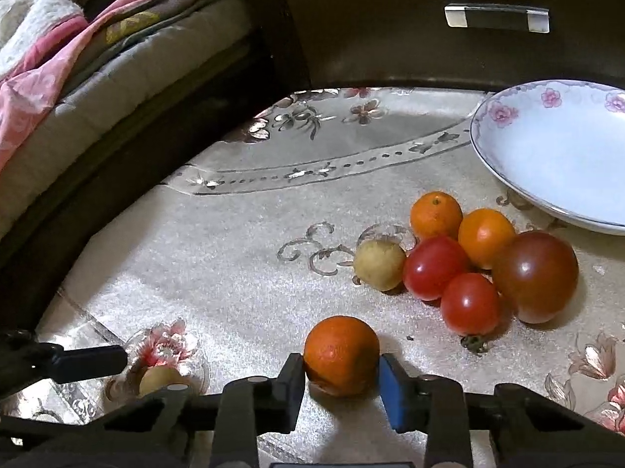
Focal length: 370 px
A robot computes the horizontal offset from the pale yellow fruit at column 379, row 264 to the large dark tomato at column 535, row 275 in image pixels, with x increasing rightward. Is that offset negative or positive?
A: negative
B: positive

B

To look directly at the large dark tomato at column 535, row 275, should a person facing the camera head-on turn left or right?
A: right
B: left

B

